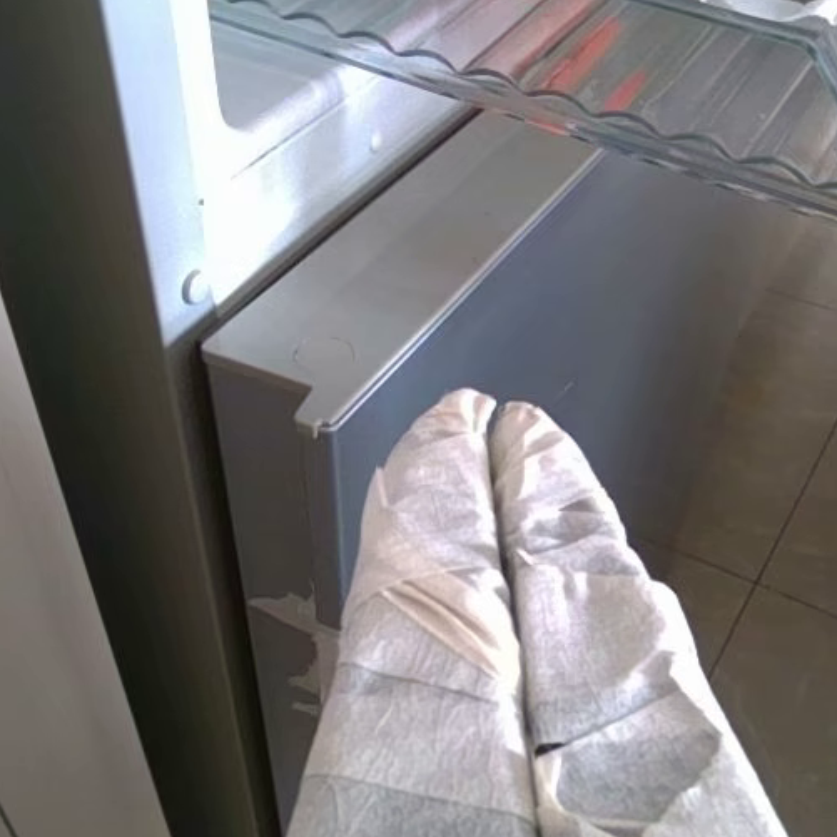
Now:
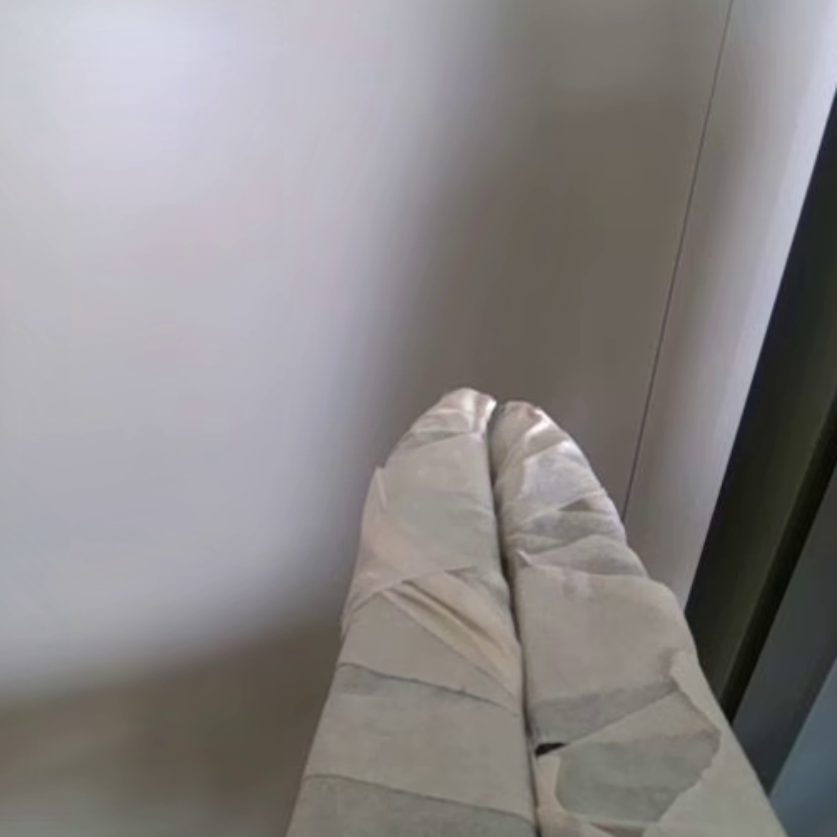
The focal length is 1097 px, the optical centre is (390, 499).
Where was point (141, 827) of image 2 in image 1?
out of view
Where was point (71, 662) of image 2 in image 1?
out of view
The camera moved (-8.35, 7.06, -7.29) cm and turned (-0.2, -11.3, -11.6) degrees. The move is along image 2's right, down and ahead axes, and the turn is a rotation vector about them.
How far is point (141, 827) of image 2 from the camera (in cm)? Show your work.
In image 1: out of view, so can't triangulate
Estimated depth ≈ 55.1 cm
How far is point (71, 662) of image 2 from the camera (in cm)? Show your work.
In image 1: out of view, so can't triangulate
Estimated depth ≈ 44.5 cm
